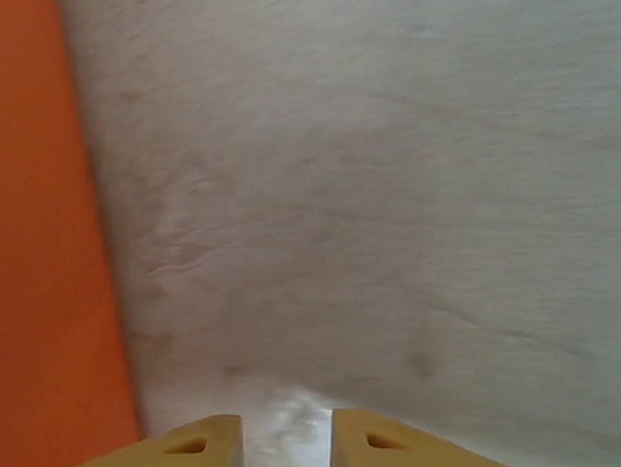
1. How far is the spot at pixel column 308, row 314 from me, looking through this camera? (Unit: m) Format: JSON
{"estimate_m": 0.106}
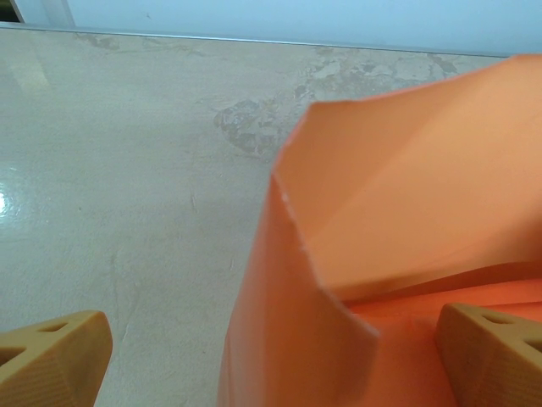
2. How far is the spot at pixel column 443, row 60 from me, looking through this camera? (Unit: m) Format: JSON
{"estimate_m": 0.470}
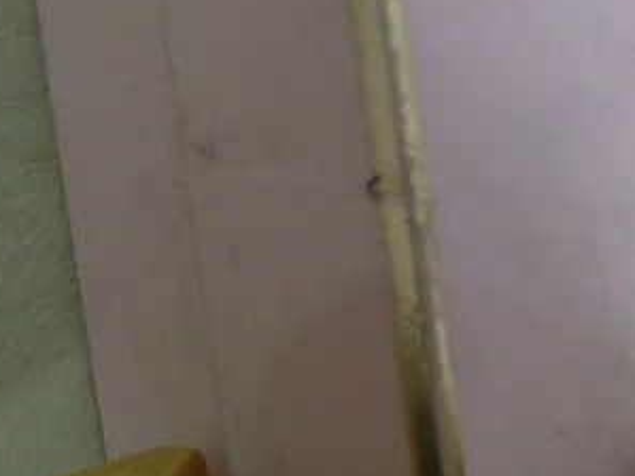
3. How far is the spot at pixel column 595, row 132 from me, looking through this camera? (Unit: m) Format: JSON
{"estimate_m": 0.079}
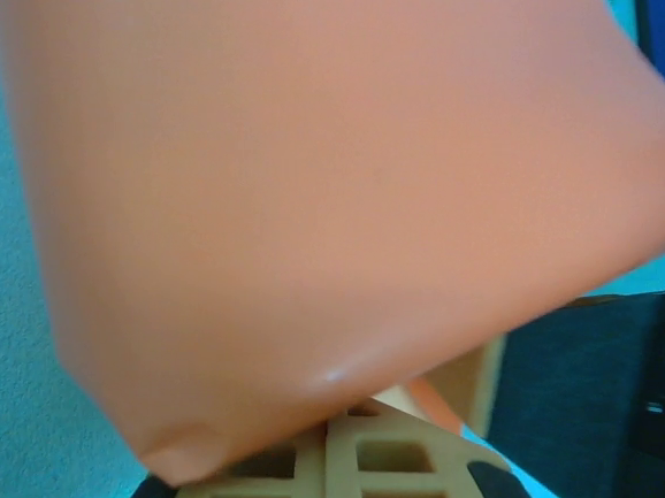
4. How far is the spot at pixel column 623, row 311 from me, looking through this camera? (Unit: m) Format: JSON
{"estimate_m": 0.113}
